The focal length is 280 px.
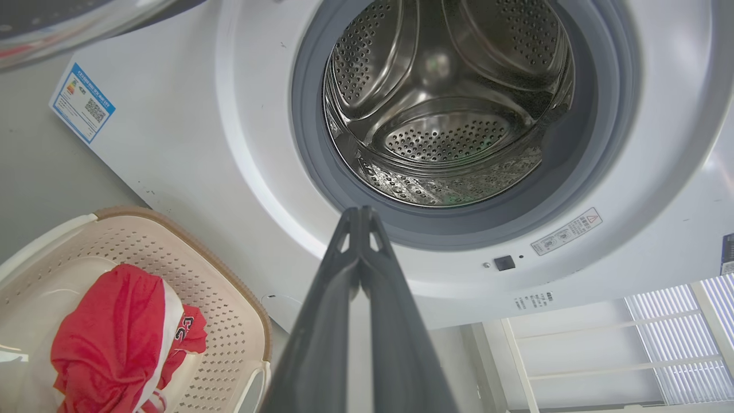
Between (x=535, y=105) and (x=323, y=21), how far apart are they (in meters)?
0.542

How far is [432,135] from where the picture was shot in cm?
71.5

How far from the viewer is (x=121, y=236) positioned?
1.188 feet

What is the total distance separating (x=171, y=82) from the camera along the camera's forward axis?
0.317 meters

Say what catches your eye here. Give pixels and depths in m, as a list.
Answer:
- basket (229,322): 0.438 m

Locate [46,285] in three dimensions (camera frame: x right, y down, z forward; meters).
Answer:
(-0.399, 0.109, 0.340)

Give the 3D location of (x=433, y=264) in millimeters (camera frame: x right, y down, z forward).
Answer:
(102, 96, 416)

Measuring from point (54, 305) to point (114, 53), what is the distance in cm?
32.2

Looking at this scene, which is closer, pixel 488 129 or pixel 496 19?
pixel 496 19

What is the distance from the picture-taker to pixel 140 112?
352 mm

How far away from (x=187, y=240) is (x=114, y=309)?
0.105m

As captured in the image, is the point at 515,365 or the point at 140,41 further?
the point at 515,365

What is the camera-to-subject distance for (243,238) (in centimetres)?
44.5

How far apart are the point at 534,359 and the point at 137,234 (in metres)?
2.080

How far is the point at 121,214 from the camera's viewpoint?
1.059 feet

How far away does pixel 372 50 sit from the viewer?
629mm

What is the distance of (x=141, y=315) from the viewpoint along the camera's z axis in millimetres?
335
